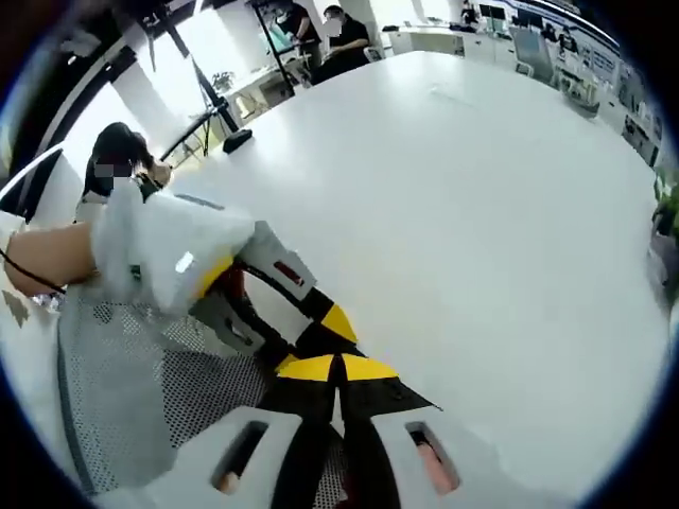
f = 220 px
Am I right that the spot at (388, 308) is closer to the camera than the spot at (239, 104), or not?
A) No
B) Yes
B)
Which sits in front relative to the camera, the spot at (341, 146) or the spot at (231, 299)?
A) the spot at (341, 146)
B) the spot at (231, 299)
B)
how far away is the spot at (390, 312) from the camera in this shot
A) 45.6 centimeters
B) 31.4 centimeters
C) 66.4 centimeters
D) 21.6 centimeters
D)
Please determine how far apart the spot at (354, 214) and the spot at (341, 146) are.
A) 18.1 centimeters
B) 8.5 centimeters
A)
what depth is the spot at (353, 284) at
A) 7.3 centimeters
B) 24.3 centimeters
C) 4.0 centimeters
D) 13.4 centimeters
B)
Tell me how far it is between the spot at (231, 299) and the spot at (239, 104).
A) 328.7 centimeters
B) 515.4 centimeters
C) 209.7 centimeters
A)
